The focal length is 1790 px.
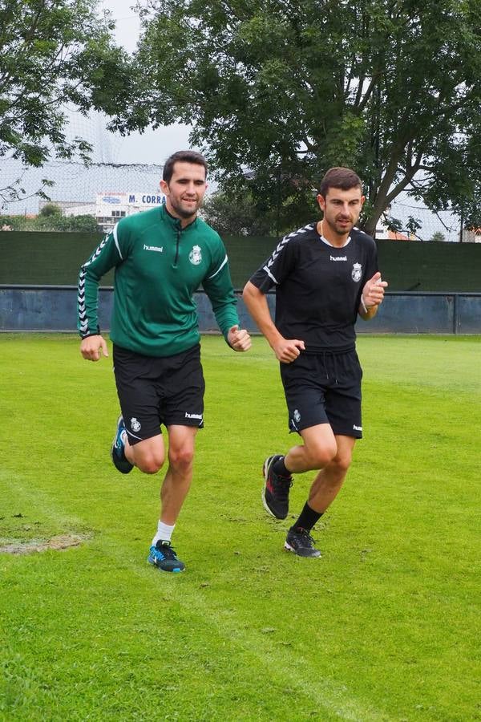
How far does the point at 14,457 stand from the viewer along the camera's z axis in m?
15.5

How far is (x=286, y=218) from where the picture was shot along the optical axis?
5416cm

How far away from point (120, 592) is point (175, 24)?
1717 inches

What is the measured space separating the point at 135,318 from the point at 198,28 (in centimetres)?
4256

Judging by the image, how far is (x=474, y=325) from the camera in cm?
4819

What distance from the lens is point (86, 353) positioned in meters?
9.79

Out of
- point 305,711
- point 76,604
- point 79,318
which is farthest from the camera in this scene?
point 79,318

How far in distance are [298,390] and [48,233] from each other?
40.5m

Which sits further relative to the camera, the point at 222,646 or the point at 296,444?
the point at 296,444

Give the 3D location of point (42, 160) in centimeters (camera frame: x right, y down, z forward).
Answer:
(-538, -544, 4882)

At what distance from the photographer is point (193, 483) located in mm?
13944

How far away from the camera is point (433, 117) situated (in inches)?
2006

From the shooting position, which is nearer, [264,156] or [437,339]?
[437,339]

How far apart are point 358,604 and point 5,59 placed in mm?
38930

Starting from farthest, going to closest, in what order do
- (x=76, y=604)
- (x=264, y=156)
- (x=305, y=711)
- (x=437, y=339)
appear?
(x=264, y=156), (x=437, y=339), (x=76, y=604), (x=305, y=711)

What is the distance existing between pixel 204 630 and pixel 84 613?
60 centimetres

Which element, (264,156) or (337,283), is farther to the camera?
(264,156)

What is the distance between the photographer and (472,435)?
17.8 meters

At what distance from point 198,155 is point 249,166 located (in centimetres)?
4446

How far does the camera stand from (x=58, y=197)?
49.2m

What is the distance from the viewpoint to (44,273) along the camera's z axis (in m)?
50.3

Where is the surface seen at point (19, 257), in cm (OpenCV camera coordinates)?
(-615, -289, 4997)

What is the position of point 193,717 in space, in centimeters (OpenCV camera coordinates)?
(-16, 123, 617)
